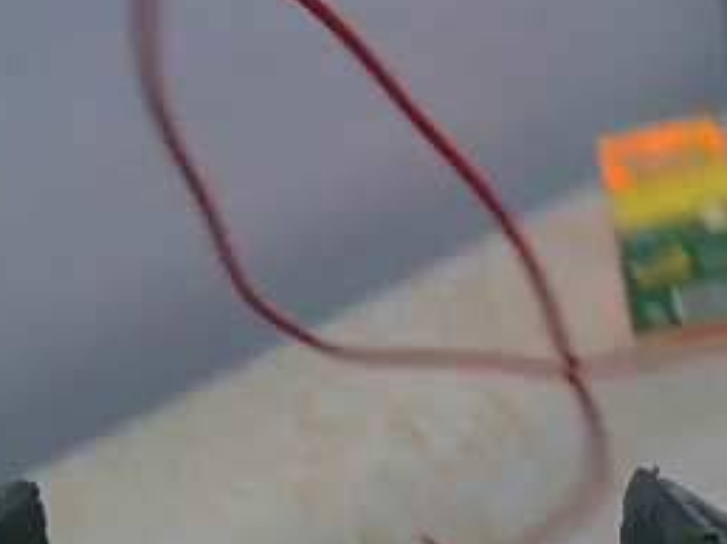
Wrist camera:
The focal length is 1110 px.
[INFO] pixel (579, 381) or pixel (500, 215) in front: pixel (579, 381)
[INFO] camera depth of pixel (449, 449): 61.9cm
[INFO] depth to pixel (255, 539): 60.6cm
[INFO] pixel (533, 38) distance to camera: 77.5cm
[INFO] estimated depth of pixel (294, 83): 72.1cm
